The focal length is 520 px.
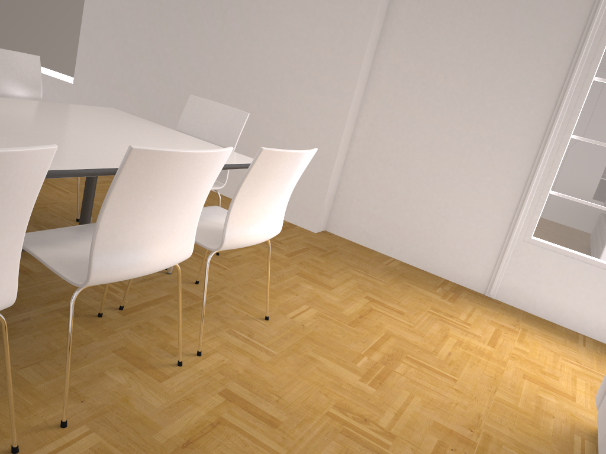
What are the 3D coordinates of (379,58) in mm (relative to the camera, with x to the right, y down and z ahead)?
(615, -1263, 4210)

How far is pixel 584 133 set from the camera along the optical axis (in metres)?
3.63

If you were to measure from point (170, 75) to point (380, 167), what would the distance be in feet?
7.36

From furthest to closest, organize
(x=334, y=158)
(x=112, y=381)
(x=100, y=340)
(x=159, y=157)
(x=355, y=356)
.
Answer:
(x=334, y=158)
(x=355, y=356)
(x=100, y=340)
(x=112, y=381)
(x=159, y=157)

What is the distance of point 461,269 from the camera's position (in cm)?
408

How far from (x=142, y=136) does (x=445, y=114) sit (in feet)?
7.72

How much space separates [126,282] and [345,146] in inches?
90.2

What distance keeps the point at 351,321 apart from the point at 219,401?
1.14 metres

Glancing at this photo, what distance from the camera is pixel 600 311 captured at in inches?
144

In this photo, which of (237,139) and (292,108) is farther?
(292,108)

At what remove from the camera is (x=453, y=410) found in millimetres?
2327

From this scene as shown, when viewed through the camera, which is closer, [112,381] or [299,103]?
[112,381]

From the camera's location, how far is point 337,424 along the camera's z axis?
202 cm

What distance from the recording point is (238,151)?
4.73m

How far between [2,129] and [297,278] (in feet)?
6.17

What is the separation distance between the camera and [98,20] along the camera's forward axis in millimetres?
5376

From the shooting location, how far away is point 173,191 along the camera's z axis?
167cm

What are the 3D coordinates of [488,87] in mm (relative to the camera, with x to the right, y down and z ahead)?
(1360, -945, 3847)

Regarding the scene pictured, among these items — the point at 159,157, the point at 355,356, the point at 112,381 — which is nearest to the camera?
the point at 159,157

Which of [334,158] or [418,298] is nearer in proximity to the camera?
[418,298]

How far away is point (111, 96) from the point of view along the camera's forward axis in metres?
5.41

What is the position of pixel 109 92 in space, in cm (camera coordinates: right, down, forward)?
(-200, -128, 542)

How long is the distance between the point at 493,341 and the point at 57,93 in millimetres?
5115
